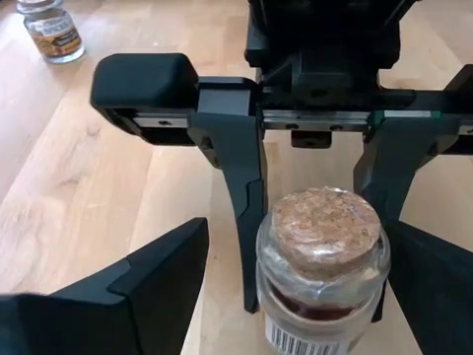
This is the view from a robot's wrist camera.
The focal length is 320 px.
The jar @ (49, 25): still ahead of the fingertips after they advance 500 mm in the direction they face? Return a boolean.
False
How far apart sideways are the gripper tips and the jar @ (49, 25), and in what direction, in millimetres?
212 mm to the left
Find how much the jar @ (49, 25) is above or below the end effector axis, per the wrist camera. (in millimetres)
92 mm up
